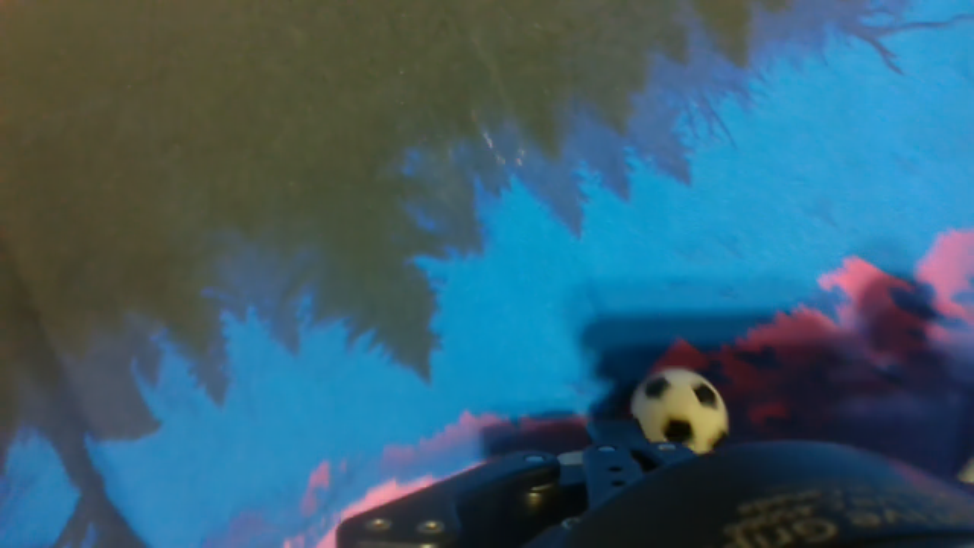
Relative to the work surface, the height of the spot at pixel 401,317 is 0 inches.
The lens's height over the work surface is 11 inches.
